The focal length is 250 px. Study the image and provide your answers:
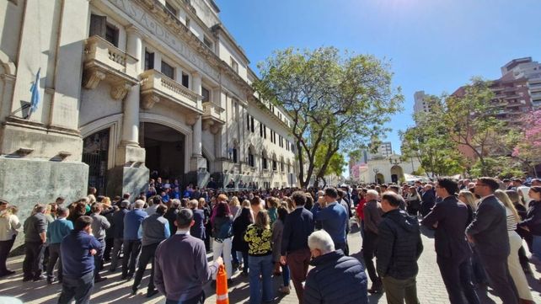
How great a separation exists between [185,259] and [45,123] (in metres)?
9.43

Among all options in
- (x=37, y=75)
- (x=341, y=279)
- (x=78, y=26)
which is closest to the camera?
(x=341, y=279)

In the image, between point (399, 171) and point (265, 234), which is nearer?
point (265, 234)

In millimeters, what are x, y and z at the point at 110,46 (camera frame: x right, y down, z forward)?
(-6992, -4612, 11055)

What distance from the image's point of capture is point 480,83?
19969 millimetres

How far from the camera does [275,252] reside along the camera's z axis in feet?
14.9

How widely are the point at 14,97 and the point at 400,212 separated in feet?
36.8

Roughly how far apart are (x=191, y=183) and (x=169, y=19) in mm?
9978

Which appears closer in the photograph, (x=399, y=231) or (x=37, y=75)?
(x=399, y=231)

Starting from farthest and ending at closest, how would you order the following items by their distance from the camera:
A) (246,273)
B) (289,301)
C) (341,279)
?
(246,273) > (289,301) > (341,279)

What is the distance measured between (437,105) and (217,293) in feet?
85.5

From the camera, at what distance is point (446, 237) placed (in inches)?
146

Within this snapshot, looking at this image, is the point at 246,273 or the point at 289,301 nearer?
the point at 289,301

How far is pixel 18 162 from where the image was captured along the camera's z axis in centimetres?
761

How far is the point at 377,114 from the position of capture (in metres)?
21.0

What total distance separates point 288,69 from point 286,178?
66.5ft

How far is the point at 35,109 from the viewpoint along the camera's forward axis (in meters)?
8.52

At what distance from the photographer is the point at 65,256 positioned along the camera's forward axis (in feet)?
11.9

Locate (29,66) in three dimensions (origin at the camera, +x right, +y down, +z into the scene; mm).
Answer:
(-8130, -2904, 8531)

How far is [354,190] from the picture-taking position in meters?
18.7

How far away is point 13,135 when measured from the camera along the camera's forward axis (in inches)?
309

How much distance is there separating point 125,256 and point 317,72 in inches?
670

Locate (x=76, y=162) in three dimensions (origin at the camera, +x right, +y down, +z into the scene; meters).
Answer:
(-7.18, 0.37, 9.33)
